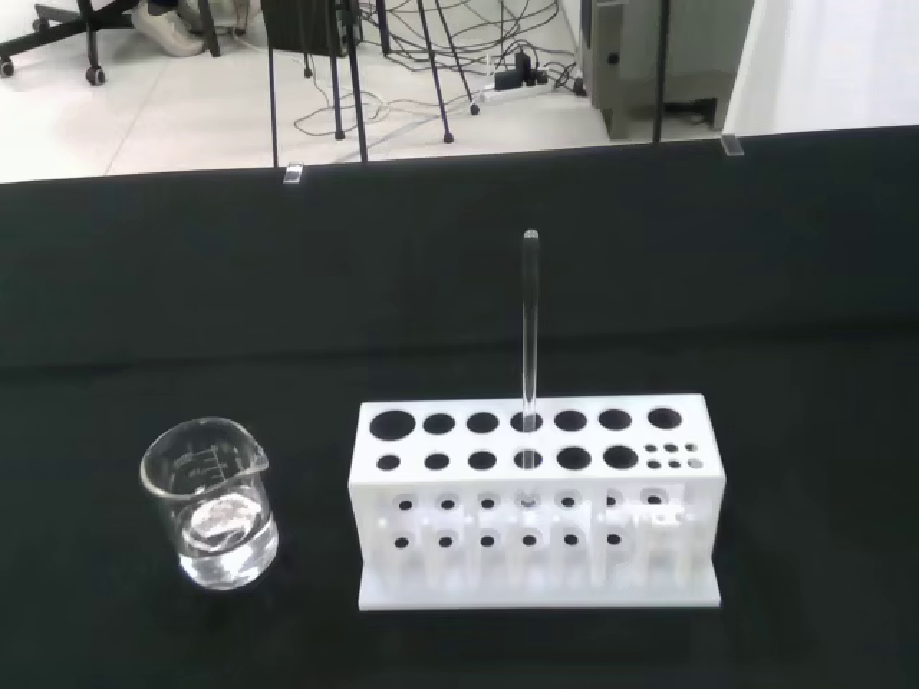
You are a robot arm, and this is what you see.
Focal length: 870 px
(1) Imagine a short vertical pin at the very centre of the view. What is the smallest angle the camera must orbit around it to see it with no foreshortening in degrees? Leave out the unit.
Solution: 41
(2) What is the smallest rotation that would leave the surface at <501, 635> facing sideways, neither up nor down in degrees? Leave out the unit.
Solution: 90
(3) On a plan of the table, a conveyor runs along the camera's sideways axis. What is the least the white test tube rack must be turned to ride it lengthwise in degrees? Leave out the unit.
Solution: 1
